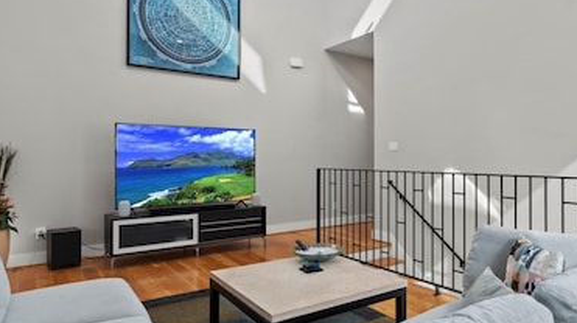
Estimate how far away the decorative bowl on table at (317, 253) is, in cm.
266.4
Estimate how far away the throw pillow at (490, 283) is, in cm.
152.5
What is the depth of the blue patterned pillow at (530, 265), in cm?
167.4
